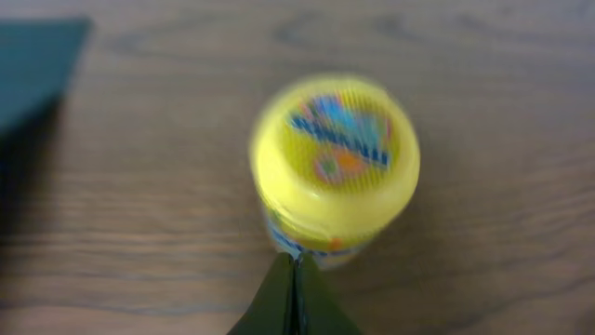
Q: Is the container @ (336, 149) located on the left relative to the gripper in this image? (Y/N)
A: N
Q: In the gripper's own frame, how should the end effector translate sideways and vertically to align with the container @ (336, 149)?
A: right 1.3 centimeters, up 3.7 centimeters
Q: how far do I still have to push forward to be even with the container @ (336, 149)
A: 1.5 centimeters
